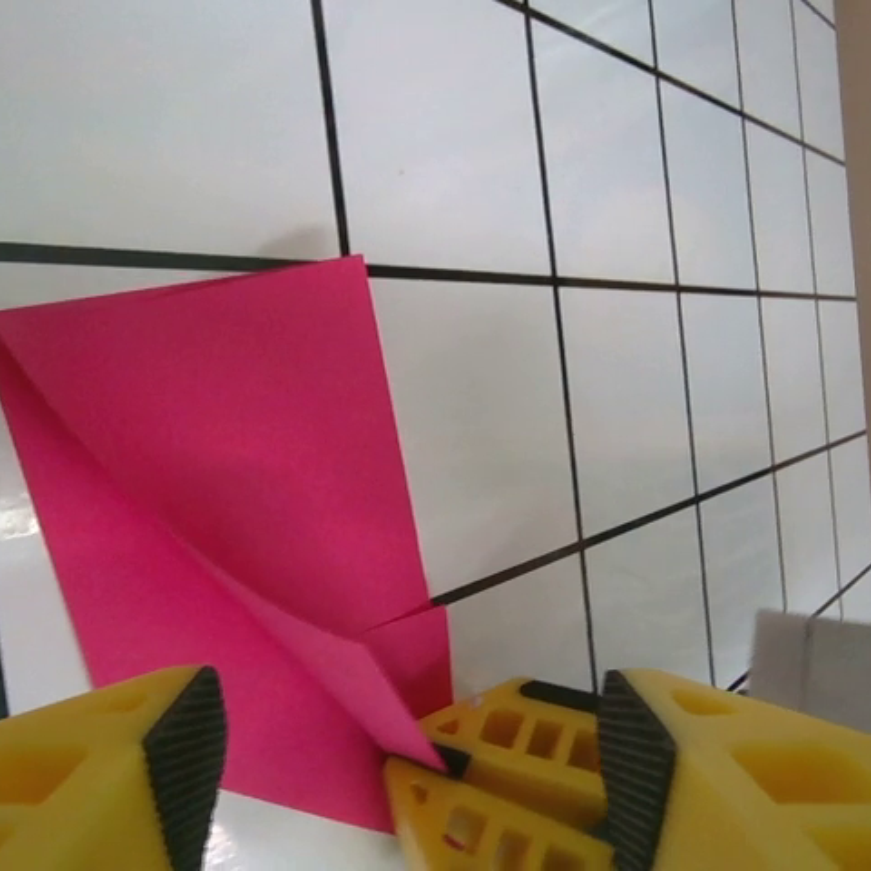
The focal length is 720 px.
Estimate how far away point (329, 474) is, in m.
0.191
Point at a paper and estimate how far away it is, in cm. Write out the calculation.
Position in the image: (205, 427)
Endpoints: (169, 288), (288, 804)
Size in pixels = sqrt((288 - 169)^2 + (804 - 288)^2) = 530 px
Physical size ≈ 12.9 cm
Depth = focal length * physical size / size in pixels = 720 * 12.9 / 530 = 17.5 cm
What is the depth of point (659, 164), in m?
0.327
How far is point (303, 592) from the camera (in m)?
0.184
